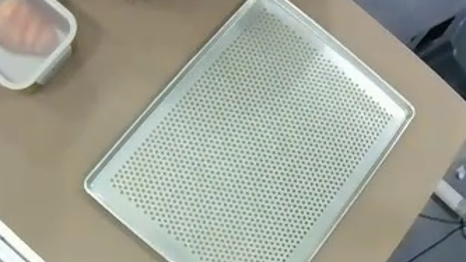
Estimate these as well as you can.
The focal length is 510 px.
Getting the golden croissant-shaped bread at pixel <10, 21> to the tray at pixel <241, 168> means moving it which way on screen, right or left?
right
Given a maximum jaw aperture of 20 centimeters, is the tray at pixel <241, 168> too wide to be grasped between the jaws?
yes
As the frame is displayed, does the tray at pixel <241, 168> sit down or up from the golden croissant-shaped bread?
down
